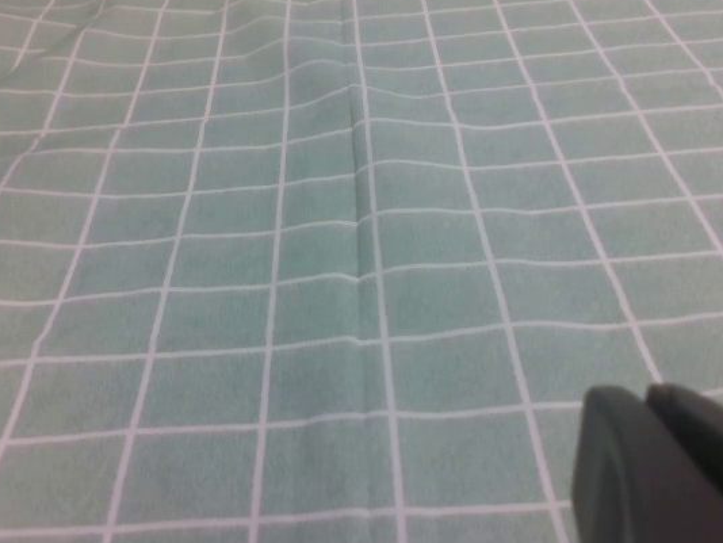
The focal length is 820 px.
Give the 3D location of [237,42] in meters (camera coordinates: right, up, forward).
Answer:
(-0.080, 0.148, 0.533)

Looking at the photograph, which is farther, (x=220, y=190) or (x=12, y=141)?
(x=12, y=141)

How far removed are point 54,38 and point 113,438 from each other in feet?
1.193

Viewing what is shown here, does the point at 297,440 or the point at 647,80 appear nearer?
the point at 297,440

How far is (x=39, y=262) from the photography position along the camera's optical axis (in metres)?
0.373

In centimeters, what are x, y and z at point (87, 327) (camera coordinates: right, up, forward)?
(-11.5, -2.3, 33.9)

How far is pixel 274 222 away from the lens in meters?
0.383

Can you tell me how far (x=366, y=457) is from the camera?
273mm

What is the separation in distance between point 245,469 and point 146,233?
0.154 meters

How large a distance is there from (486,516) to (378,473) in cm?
3.8

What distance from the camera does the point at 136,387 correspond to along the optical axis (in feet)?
1.015

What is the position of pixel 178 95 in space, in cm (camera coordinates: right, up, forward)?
(-11.0, 10.5, 48.8)

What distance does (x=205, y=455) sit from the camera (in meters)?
0.280

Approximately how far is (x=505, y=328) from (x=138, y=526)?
149 millimetres

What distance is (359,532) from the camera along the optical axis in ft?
0.821

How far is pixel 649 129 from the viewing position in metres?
0.415

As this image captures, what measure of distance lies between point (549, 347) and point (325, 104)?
0.217m

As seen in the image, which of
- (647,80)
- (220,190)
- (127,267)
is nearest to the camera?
(127,267)

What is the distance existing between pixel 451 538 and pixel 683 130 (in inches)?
10.07

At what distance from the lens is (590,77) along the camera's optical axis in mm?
461

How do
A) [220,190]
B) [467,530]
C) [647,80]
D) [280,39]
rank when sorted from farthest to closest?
[280,39], [647,80], [220,190], [467,530]

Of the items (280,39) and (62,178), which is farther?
(280,39)

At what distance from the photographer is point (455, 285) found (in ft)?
1.100
